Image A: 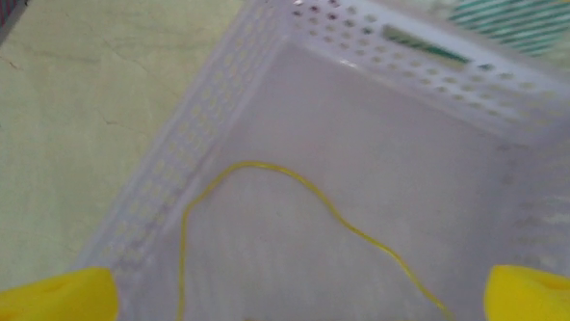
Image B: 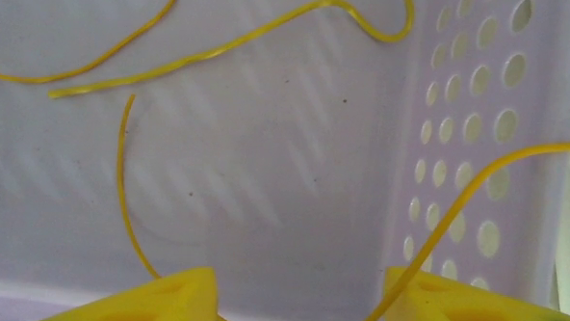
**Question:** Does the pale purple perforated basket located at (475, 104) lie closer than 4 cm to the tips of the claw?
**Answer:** No.

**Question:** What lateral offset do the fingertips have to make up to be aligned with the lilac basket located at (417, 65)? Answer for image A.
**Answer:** Right by 9.7 cm.

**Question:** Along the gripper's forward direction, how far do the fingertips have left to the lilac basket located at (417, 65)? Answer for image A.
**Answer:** 23.1 cm.

